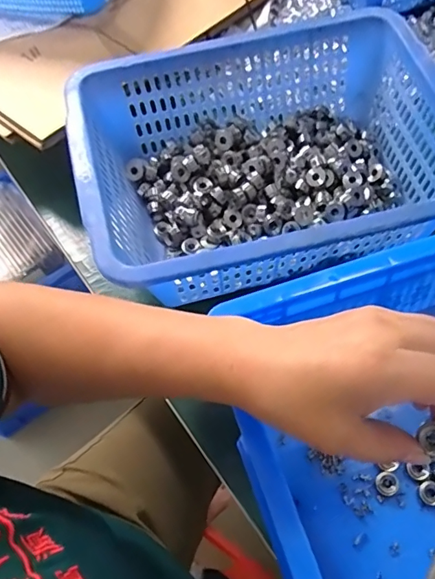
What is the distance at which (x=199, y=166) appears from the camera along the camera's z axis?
21.00 inches

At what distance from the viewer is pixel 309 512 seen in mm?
368

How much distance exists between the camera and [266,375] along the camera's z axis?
0.785 ft

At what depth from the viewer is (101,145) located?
51.0 cm

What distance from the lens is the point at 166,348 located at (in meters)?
0.273

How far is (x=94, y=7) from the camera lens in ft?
2.079

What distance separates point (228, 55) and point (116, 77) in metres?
0.117

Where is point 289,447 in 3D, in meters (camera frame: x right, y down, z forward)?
(0.066, 0.144, 0.398)

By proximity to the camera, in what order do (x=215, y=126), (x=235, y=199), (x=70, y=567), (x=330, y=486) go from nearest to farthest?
1. (x=70, y=567)
2. (x=330, y=486)
3. (x=235, y=199)
4. (x=215, y=126)

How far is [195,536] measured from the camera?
1.883 ft

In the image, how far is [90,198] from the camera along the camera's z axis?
43.0 cm

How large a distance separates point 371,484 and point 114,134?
45.4cm

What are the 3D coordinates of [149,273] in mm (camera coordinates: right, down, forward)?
(-51, -8, 379)

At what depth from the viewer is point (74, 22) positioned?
0.636 metres

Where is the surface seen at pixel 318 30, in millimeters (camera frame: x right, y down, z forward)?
(109, -261, 527)

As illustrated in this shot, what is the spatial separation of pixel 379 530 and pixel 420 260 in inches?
8.97

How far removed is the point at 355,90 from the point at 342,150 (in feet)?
0.298

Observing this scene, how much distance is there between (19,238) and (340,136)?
69.6 cm

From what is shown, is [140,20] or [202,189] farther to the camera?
[140,20]

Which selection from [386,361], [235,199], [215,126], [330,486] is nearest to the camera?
[386,361]

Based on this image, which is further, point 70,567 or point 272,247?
point 272,247

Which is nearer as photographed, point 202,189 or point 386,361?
point 386,361

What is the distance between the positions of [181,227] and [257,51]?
0.199 meters
